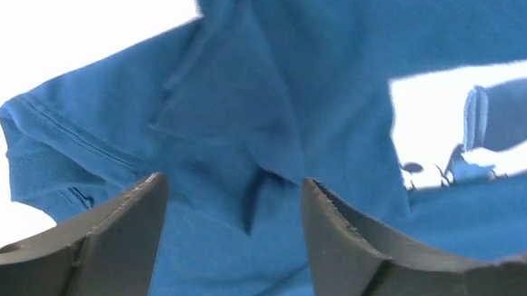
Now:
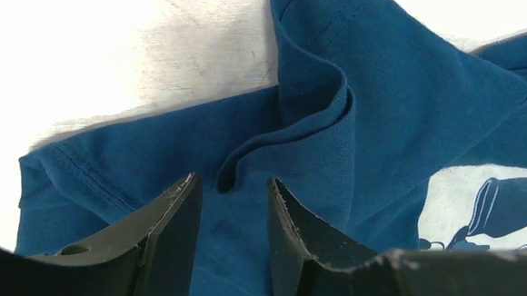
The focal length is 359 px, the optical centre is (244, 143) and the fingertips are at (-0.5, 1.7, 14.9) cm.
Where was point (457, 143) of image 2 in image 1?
[401, 40]
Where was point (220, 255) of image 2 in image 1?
[190, 189]
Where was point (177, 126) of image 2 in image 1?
[119, 61]
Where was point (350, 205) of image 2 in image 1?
[294, 118]
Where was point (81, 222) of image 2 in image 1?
[57, 166]
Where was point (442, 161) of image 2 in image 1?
[392, 61]
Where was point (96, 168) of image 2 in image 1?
[51, 108]
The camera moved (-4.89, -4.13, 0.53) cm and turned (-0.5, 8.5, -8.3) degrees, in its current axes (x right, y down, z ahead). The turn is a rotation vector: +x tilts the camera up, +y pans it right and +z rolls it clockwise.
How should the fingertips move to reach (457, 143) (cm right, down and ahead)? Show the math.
Match in image 1: (401, 40)
Lens distortion: small
Without the rotation = (401, 40) rotated by (0.5, -8.5, 8.3) degrees = (354, 61)
Shift in x = 354 - 457 = -103 px
Pixels from centre = 354 - 244 = 110 px
Depth = (focal length * move right - pixels from centre * move ahead) / shift = (359 * (-4.89) - 110 * 0.53) / (-103) = (-1755.51 - 58.3) / (-103) = -1813.81 / (-103) = 17.6 cm
Right of the camera = (x - centre x) * depth / focal length = (457 - 244) * 17.6 / 359 = 10.4 cm
Down from the camera = (y - centre y) * depth / focal length = (143 - 143) * 17.6 / 359 = 0.0 cm
From the fingertips = (right, down, depth) - fingertips = (10.4, 0.0, 17.6) - (-0.5, 1.7, 14.9) = (10.9, -1.7, 2.7) cm
Would closing now pinch that exact spot? no
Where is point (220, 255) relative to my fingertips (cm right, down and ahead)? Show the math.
Match in image 1: (190, 189)
Lens distortion: small
Without the rotation = (190, 189) rotated by (0.5, -8.5, 8.3) degrees = (128, 175)
Shift in x = 128 - 220 = -92 px
Pixels from centre = 128 - 244 = -116 px
Depth = (focal length * move right - pixels from centre * move ahead) / shift = (359 * (-4.89) - (-116) * 0.53) / (-92) = (-1755.51 - (-61.48)) / (-92) = -1694.03 / (-92) = 18.4 cm
Right of the camera = (x - centre x) * depth / focal length = (220 - 244) * 18.4 / 359 = -1.2 cm
Down from the camera = (y - centre y) * depth / focal length = (255 - 143) * 18.4 / 359 = 5.7 cm
From the fingertips = (right, down, depth) - fingertips = (-1.2, 5.7, 18.4) - (-0.5, 1.7, 14.9) = (-0.7, 4.0, 3.5) cm
Would closing now pinch that exact spot? no
